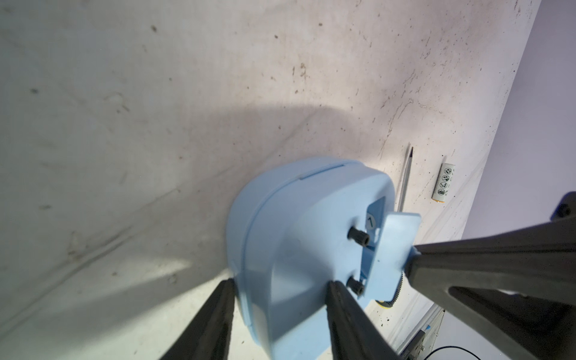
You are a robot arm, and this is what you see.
- At what distance from the camera does the spot at x=436, y=125 appear, in millimetres? Format: JSON
- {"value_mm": 225}
- Distance of the spot at x=151, y=72 from the lens, in millimetres? Format: JSON
- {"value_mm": 67}
- camera to the spot at x=148, y=227 distance pls
Give it in millimetres. Format: JSON
- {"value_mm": 79}
